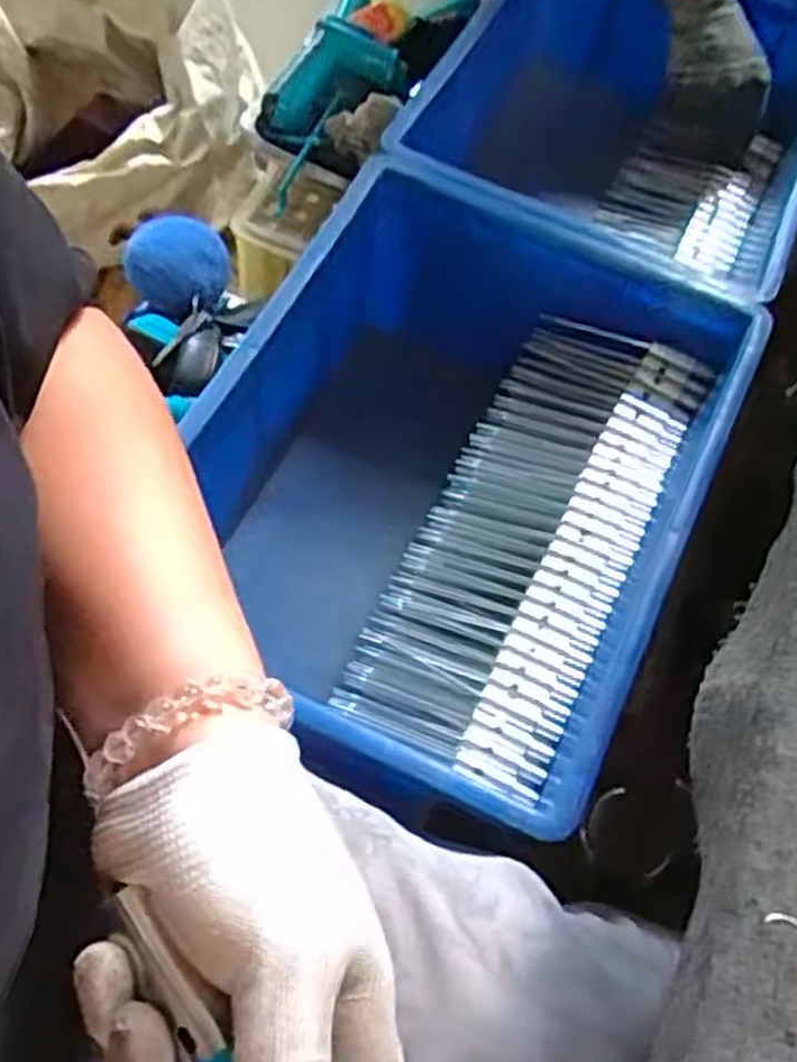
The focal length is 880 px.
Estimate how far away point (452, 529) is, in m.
0.509
